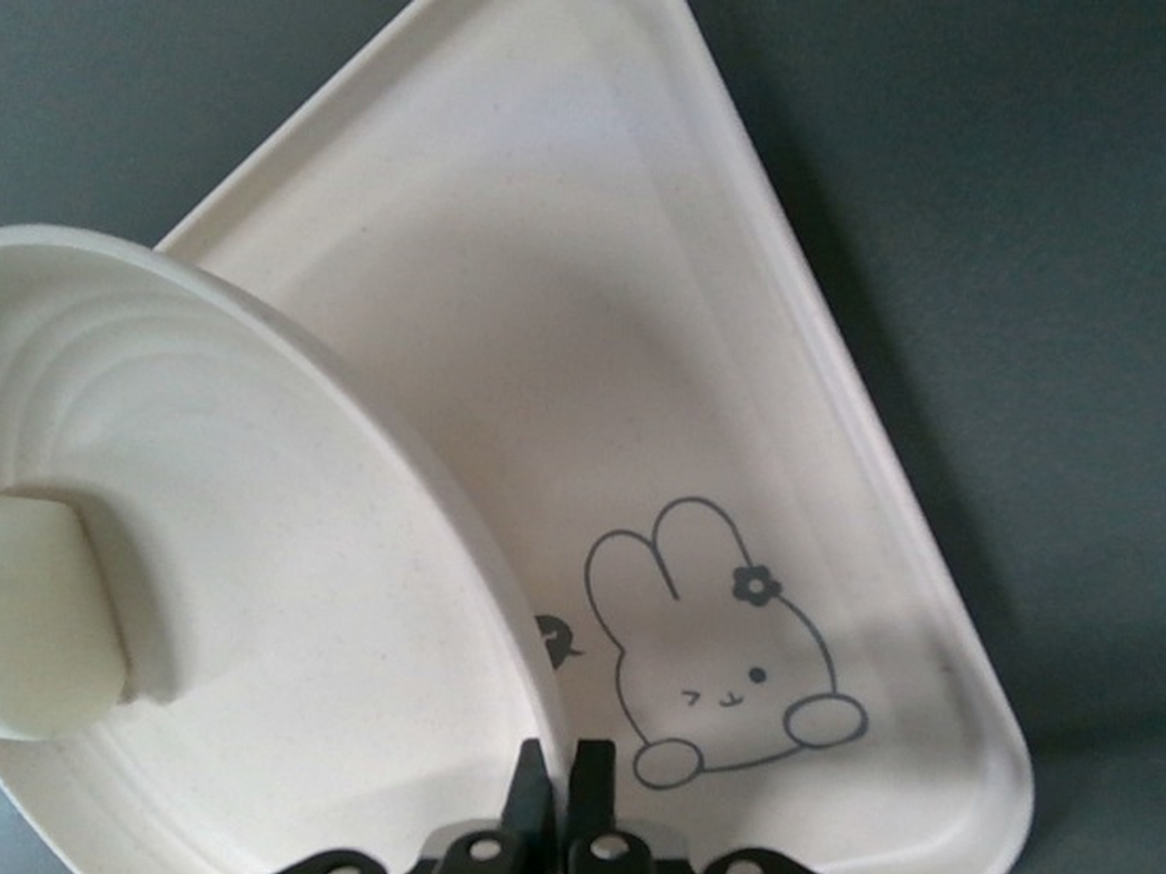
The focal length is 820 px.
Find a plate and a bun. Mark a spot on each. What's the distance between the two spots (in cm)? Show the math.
Plate: at (326, 701), depth ≈ 19.0 cm
Bun: at (17, 614), depth ≈ 18.5 cm
Offset across the image ≈ 7.2 cm
Depth offset = 19.0 − 18.5 = 0.5 cm
Straight-line distance = √(offset across the image² + depth offset²) = √(7.2² + 0.5²) = 7.2 cm
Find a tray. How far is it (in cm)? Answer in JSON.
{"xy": [811, 424], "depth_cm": 16.4}
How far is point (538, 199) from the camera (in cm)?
18.2
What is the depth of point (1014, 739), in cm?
15.6
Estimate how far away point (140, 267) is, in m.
0.15
